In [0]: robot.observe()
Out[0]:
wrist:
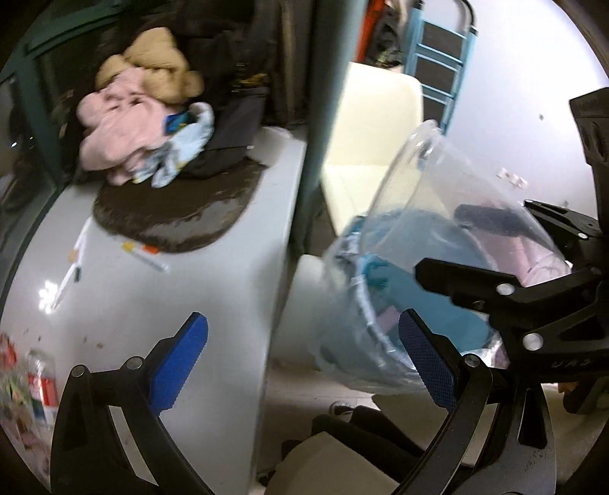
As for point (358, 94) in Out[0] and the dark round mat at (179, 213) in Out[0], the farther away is point (358, 94) in Out[0].
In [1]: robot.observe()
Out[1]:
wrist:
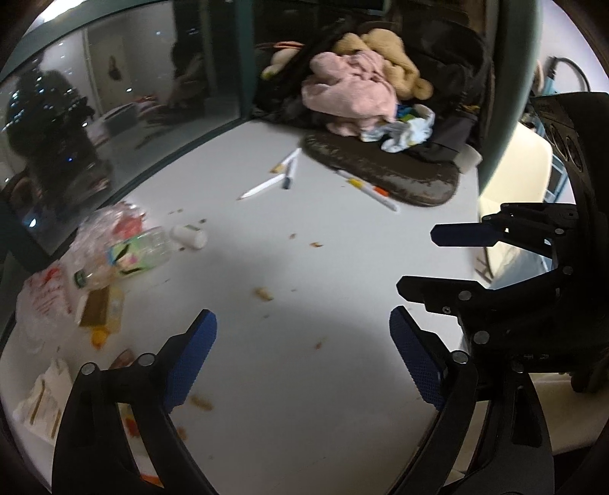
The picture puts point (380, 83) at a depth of 0.471 m.
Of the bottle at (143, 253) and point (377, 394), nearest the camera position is point (377, 394).
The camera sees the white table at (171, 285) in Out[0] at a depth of 0.331 m.
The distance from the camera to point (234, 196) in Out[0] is 0.400 m.
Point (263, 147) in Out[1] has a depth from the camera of 0.604 m.
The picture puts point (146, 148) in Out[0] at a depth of 0.363 m.
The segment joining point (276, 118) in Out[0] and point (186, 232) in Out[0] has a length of 0.278 m.
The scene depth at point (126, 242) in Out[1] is 0.309 m.
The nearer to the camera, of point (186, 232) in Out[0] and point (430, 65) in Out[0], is point (186, 232) in Out[0].
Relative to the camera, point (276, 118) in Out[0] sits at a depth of 0.415 m.
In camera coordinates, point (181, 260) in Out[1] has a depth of 0.366 m.
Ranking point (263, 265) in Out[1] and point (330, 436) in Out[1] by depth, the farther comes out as point (263, 265) in Out[1].
